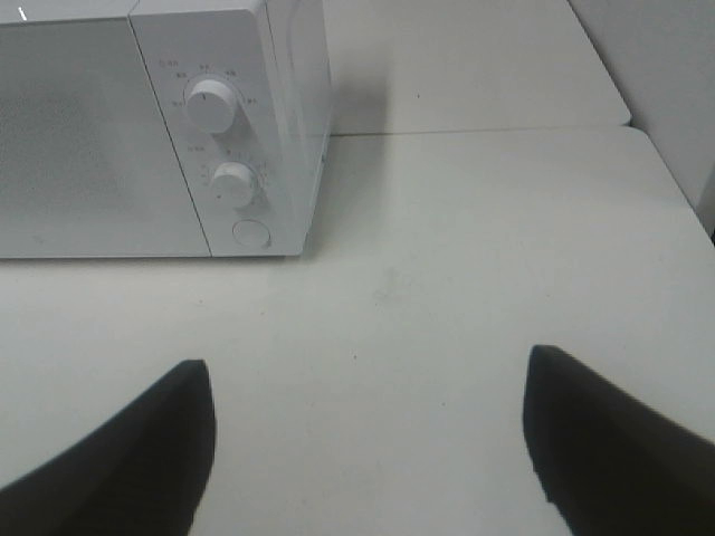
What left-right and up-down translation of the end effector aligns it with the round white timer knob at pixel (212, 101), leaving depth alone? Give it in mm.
102 millimeters left, 25 millimeters up
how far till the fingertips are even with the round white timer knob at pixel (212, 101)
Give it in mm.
336 millimeters
